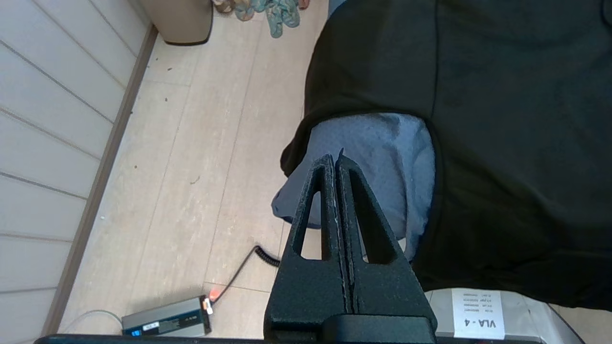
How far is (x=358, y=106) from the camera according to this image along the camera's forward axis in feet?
1.269

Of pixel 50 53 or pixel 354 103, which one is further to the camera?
pixel 50 53

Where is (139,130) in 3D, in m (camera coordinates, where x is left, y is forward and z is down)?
(0.581, 1.080, -0.164)

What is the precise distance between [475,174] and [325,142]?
187mm

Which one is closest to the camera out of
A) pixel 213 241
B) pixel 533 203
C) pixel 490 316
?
pixel 533 203

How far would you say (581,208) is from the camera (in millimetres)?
365

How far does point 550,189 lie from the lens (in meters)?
0.366

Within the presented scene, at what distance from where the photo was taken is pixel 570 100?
386mm

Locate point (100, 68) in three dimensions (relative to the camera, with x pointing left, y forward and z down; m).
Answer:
(0.641, 0.958, -0.338)

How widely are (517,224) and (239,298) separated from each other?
2.561 feet

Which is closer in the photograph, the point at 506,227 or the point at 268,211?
the point at 506,227

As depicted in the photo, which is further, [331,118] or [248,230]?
[248,230]

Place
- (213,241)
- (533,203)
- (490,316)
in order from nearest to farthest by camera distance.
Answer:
(533,203), (490,316), (213,241)

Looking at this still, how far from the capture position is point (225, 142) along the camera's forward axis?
104.5 centimetres

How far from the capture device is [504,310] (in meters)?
0.631

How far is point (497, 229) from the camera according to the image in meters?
0.382

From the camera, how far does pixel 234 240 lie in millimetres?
969

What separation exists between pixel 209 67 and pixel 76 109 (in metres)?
0.434

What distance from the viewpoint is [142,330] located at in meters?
0.877

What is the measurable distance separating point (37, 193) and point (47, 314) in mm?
400

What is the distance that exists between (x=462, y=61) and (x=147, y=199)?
983mm

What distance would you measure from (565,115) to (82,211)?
4.067 feet

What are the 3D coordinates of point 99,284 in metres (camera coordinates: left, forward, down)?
(0.652, 0.971, 0.339)
